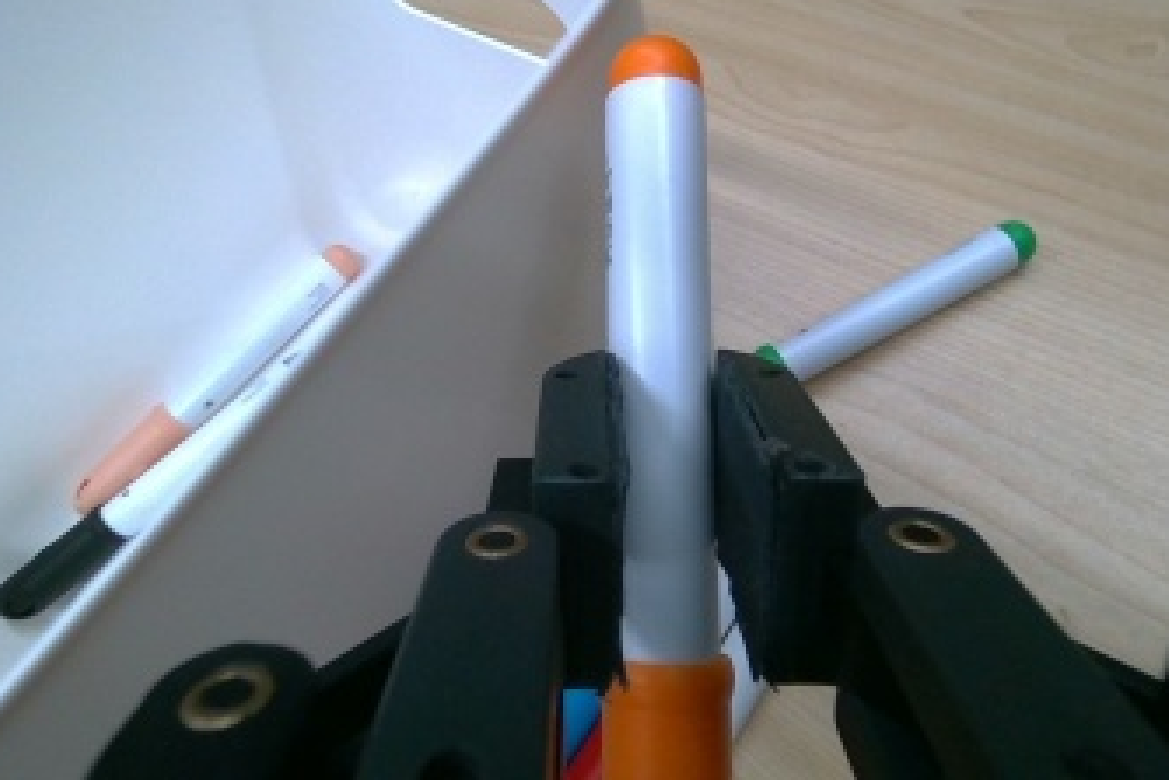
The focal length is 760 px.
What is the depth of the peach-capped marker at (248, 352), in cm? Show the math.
Actual span ≈ 13.4 cm
Edge pixels: (78, 509), (356, 253)
Apparent span = √((356 − 78)² + (509 − 253)²) = 378 px
Depth = focal length × actual span ÷ apparent span = 760 × 13.4 ÷ 378 = 26.9 cm
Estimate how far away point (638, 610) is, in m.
0.09
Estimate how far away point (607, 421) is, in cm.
8.1
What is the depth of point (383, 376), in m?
0.12
